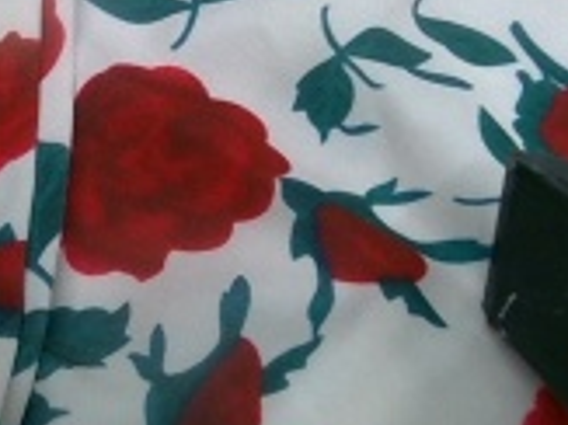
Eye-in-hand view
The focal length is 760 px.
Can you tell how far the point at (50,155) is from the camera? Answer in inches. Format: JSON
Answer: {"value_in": 3.7}
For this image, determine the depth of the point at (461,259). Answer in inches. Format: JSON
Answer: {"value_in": 4.0}
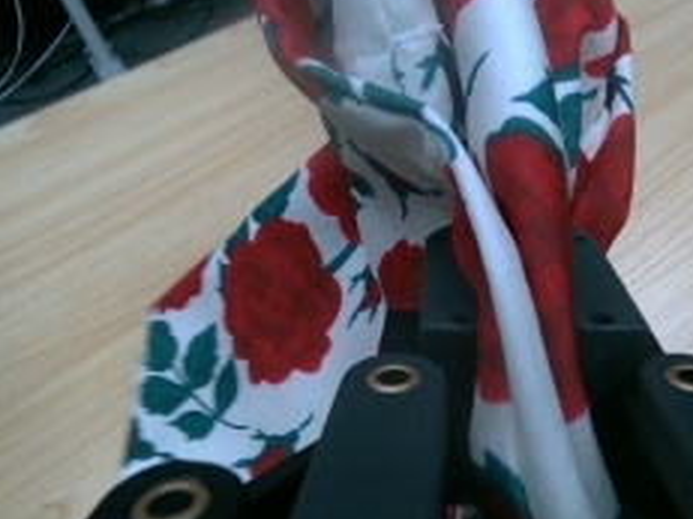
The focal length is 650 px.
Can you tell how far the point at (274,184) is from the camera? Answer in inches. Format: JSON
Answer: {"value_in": 11.5}
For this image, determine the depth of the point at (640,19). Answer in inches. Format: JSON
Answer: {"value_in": 12.4}
